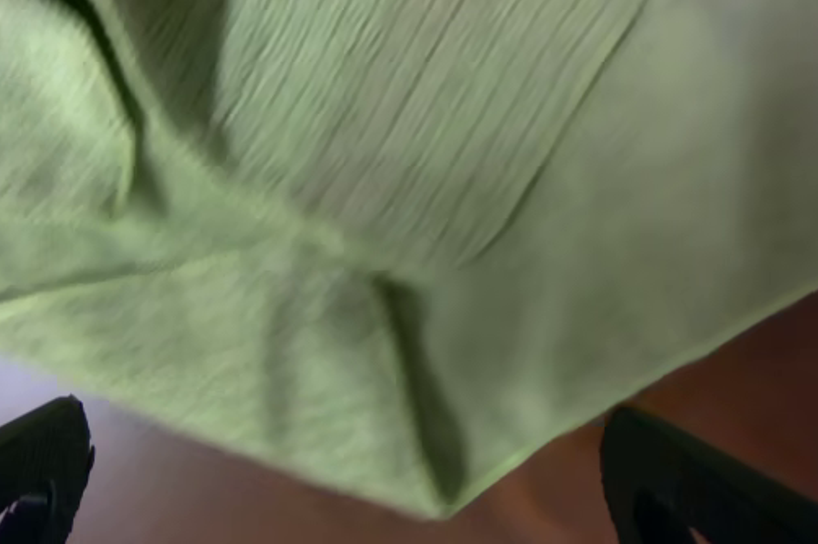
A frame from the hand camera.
I want to touch the cloth at <360, 236>. How should I move, in my own frame?
right by 0.7 cm, up by 0.2 cm, forward by 9.0 cm
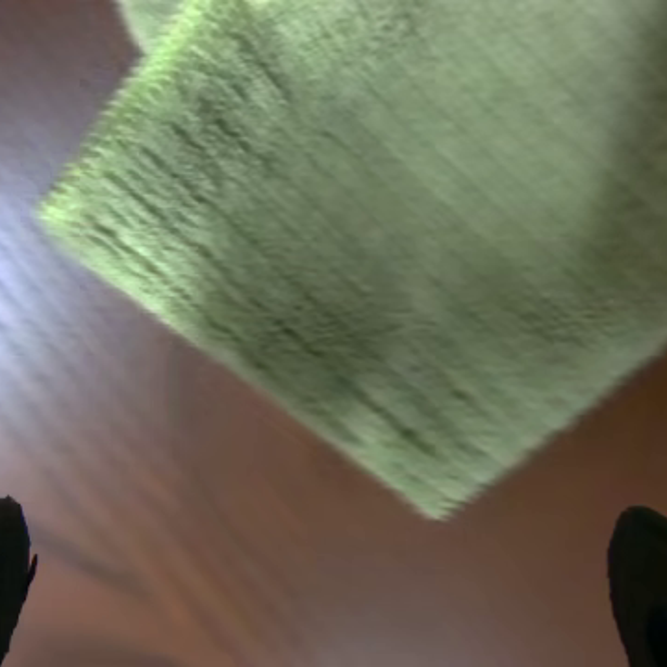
I want to touch the cloth at <465, 223>. How should I move, in my own frame?
right by 3.5 cm, up by 3.7 cm, forward by 6.3 cm
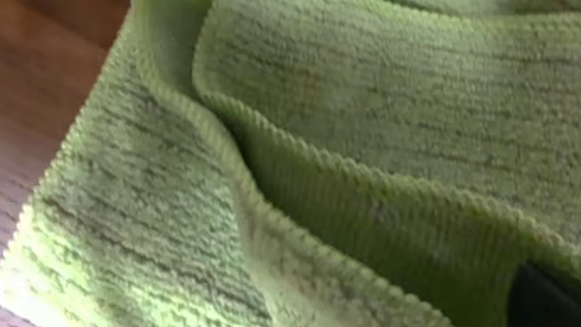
I want to touch the green cloth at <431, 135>. How should I move, in my own frame?
right by 4.9 cm, up by 0.4 cm, forward by 5.2 cm
